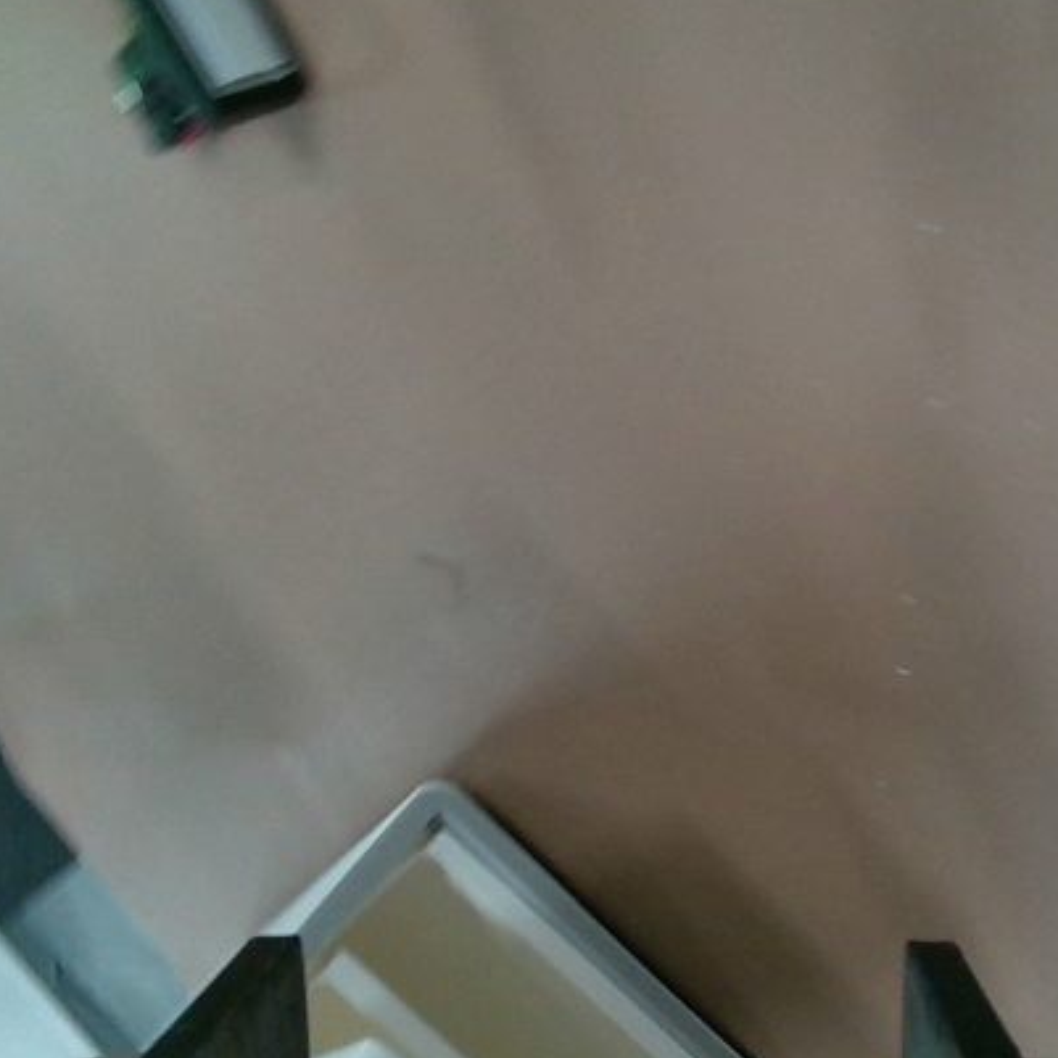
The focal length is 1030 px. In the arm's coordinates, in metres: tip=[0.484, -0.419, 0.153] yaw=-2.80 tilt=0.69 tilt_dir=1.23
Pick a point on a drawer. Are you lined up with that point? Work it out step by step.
Drawer: pixel (605, 1019)
Going straight down, the gripper lands at: (894, 537)
Error right in the image ≈ -0.095 m
Error up in the image ≈ -0.256 m
Image right, in the arm's axes = (cos(yaw), sin(yaw)) = (cos(-2.80), sin(-2.80)) = (-0.942, -0.335)
Image up, in the arm's axes = (-sin(yaw), cos(yaw)) = (0.335, -0.942)
Move = error right × image right + error up × image up = -0.095 × (-0.942, -0.335) + (-0.256) × (0.335, -0.942) = (0.004, 0.273) m
Goal = tip + move = (0.484, -0.419) + (0.004, 0.273) = (0.488, -0.146) m
Length of the move = √(0.004² + 0.273²) = 0.273 m
Lined up (within 0.02 m)? 0.273 ≥ 0.02, so no
